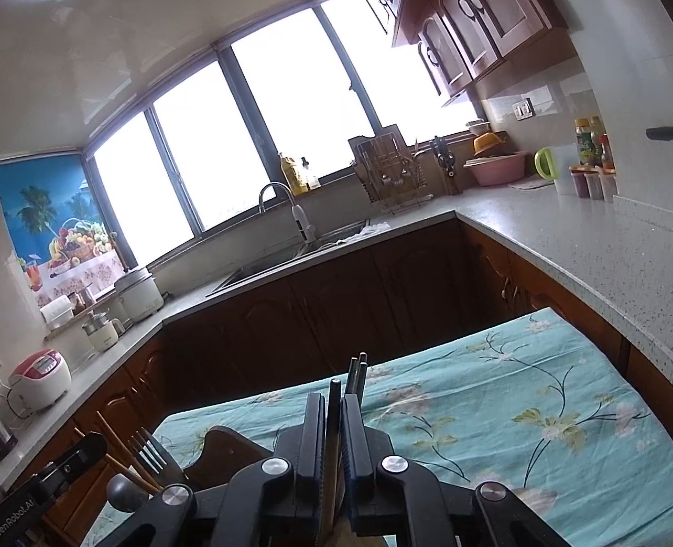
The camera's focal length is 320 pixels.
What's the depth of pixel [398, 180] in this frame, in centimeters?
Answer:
141.2 cm
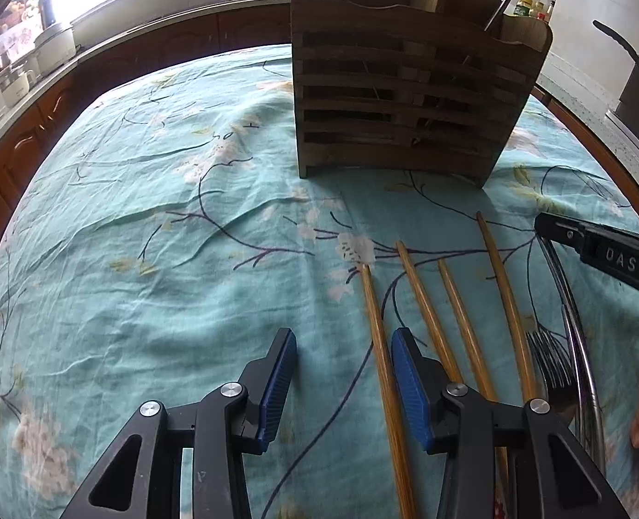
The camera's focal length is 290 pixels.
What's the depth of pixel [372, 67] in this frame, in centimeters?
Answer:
13.9 cm
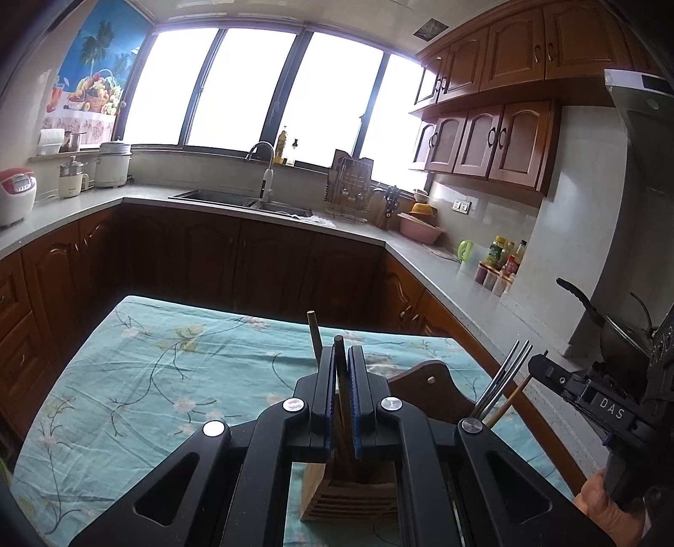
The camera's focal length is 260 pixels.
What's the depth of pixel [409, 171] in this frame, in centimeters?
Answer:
169.8 cm
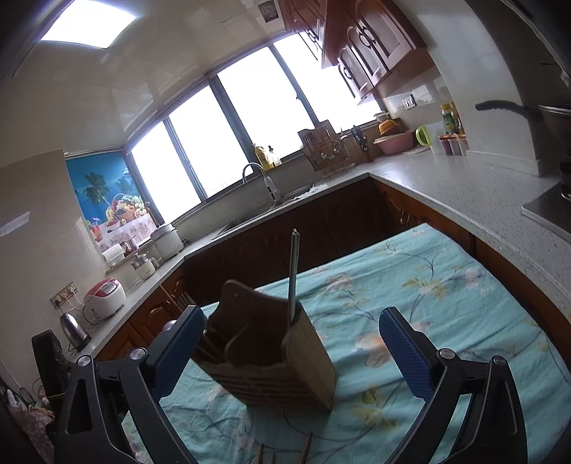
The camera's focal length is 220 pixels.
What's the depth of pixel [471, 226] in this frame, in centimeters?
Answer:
29.4 cm
